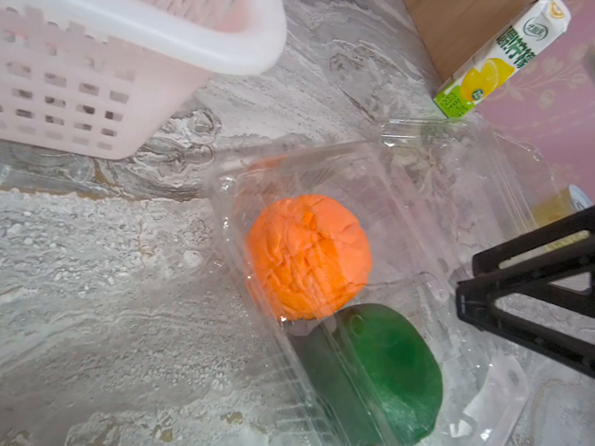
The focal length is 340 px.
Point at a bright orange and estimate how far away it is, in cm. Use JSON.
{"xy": [309, 241], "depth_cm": 16.6}
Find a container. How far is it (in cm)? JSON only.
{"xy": [356, 173], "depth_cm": 31.0}
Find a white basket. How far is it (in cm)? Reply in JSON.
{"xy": [60, 59], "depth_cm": 11.8}
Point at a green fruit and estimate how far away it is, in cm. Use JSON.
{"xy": [370, 360], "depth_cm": 16.0}
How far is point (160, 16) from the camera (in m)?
0.099
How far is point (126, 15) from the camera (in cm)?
9.2
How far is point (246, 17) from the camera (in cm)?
12.9
